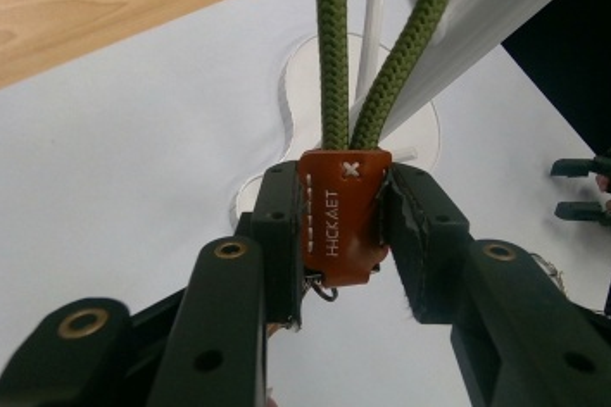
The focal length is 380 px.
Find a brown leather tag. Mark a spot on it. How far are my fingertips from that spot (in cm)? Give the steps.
Where the fingertips would meet: pixel (337, 184), depth ≈ 10.8 cm
Brown leather tag: pixel (342, 175), depth ≈ 10.3 cm
Ahead = object depth − fingertip depth = 10.3 − 10.8 = -0.5 cm
Right of the fingertips ≈ 0.1 cm
Down from the fingertips ≈ -0.2 cm
Total distance = √(ahead² + right² + down²) = √((-0.5)² + 0.1² + (-0.2)²) = 0.5 cm
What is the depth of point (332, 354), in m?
0.26
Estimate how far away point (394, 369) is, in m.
0.28
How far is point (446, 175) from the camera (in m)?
0.38
